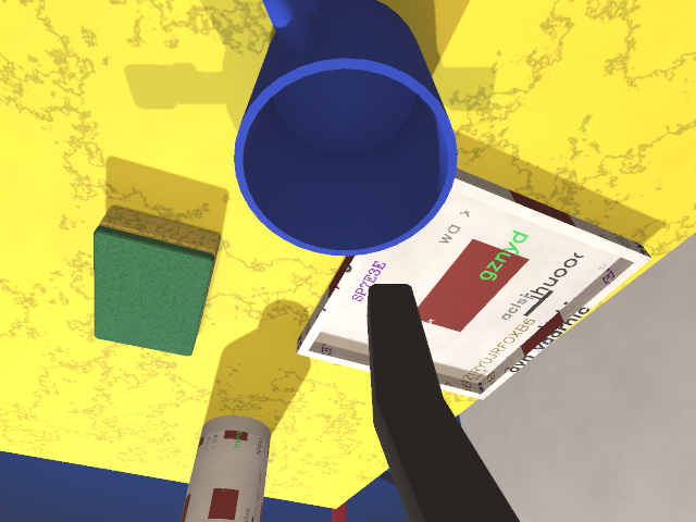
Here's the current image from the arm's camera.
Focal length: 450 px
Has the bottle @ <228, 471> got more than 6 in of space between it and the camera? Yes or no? Yes.
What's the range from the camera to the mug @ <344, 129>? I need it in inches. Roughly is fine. About 9 in.
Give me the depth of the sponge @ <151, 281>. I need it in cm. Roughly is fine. Somewhere near 27 cm.
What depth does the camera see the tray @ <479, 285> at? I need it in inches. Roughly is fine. That's 12 in.
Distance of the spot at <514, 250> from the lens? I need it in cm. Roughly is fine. Approximately 29 cm.
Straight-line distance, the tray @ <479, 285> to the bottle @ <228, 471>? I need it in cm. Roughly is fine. Approximately 27 cm.
